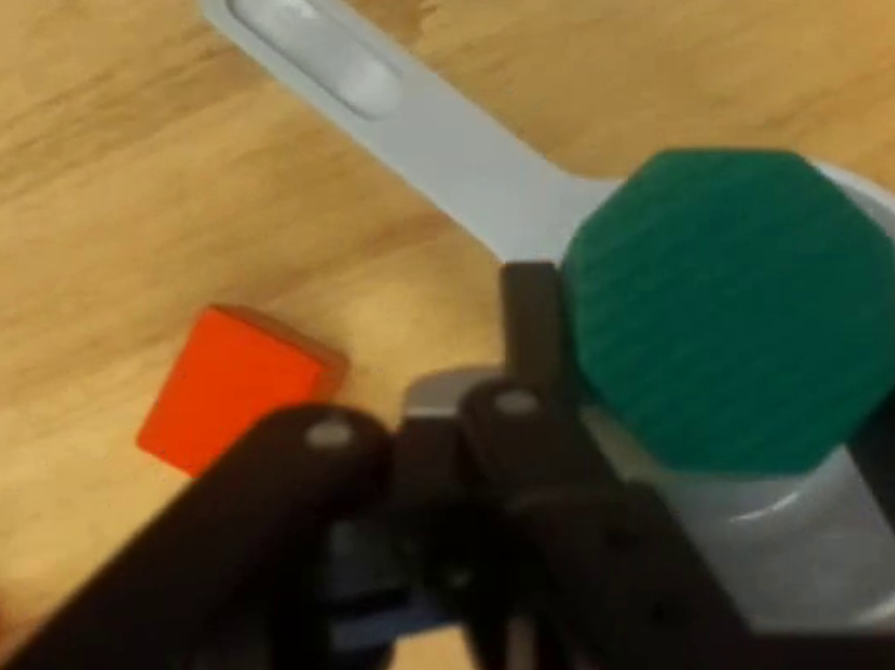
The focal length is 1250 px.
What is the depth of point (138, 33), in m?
0.29
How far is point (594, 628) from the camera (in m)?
0.09
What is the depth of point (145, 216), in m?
0.29
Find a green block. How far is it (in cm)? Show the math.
Position in the image: (732, 313)
Edges: (623, 424), (850, 197)
Apparent size = sqrt((850 - 623)^2 + (424 - 197)^2) = 321 px
True size: about 4.0 cm
Distance from the camera = focal length * true size / apparent size = 1250 * 4.0 / 321 = 15.6 cm
